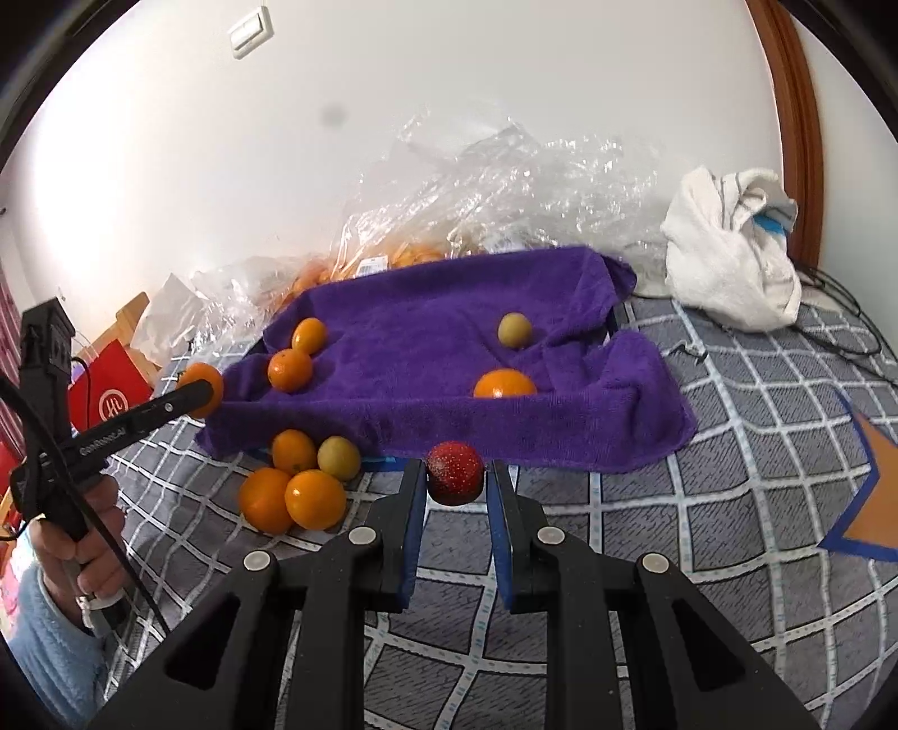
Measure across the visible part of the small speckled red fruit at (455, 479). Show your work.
Physical span ≈ 2.3 cm
Opposite edges: (453, 442), (457, 506)
Span in pixels = √((457 - 453)² + (506 - 442)²) = 64 px
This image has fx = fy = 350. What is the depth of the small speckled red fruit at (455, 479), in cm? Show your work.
Distance from the camera = focal length × physical span / span in pixels = 350 × 2.3 / 64 = 12.6 cm
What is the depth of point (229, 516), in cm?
18.7
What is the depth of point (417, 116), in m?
0.374
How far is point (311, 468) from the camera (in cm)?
19.9
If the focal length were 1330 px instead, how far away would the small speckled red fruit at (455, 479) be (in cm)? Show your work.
Distance from the camera = focal length × physical span / span in pixels = 1330 × 2.3 / 64 = 47.8 cm
